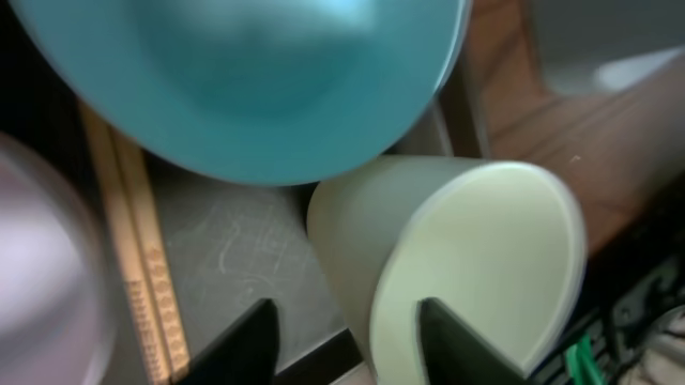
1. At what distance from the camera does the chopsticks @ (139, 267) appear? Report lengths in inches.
5.5 in.
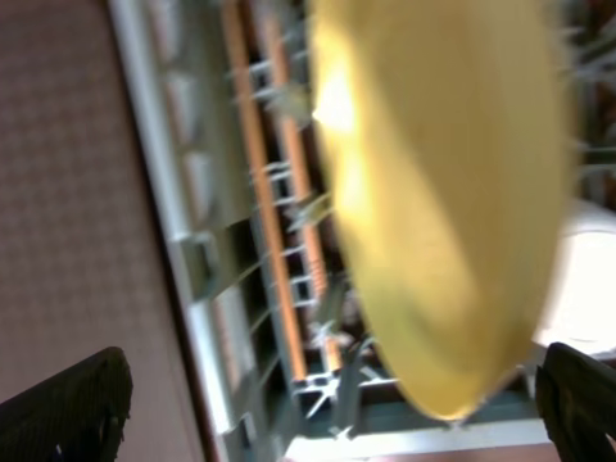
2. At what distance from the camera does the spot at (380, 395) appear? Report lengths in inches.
11.1 in.
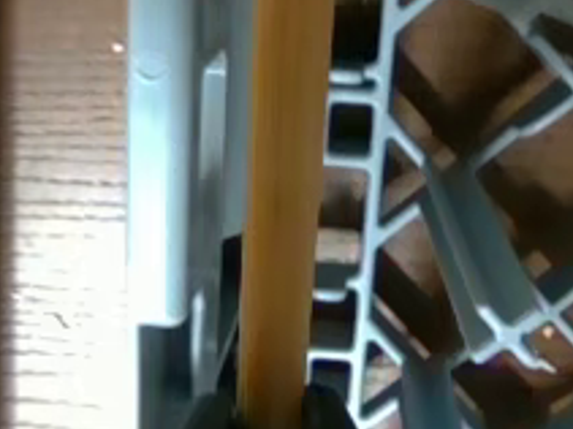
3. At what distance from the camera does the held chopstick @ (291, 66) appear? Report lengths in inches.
3.2 in.
